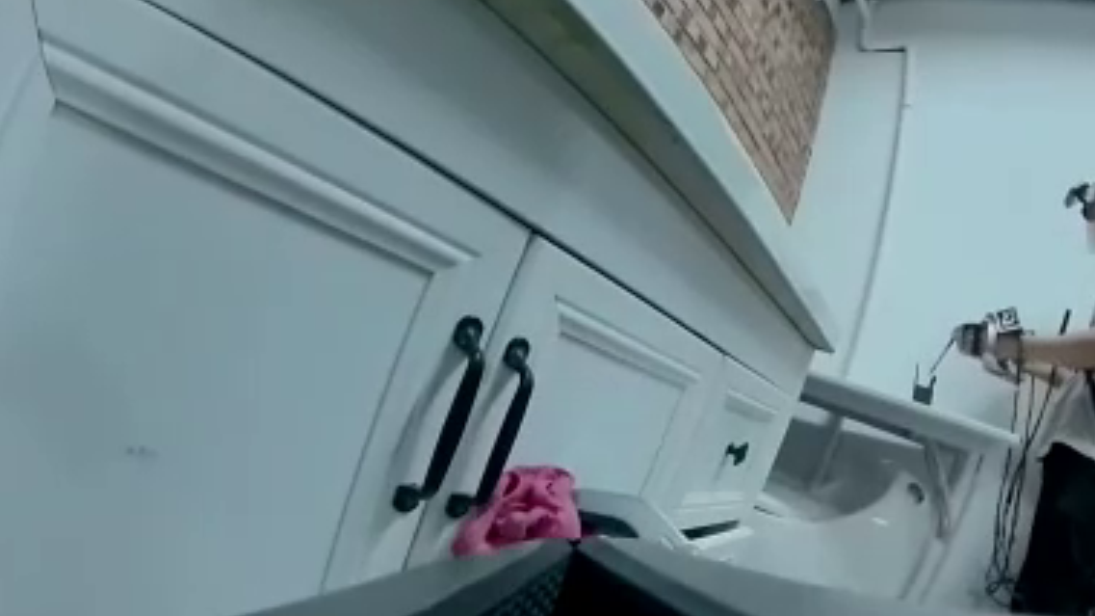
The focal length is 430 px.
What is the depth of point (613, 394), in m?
0.351
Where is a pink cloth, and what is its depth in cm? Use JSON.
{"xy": [530, 510], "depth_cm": 26.8}
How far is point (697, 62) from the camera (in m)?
1.058
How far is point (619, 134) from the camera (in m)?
0.288
